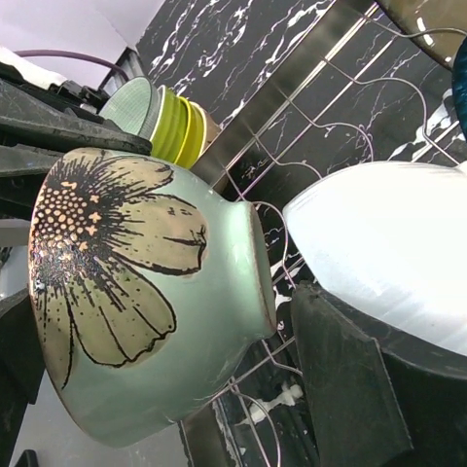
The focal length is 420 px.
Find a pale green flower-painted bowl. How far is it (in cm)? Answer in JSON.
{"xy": [153, 294], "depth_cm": 12.3}
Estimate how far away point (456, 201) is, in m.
0.138
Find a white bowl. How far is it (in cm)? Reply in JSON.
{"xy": [425, 240], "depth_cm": 13.3}
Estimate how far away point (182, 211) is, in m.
0.136
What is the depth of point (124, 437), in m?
0.136
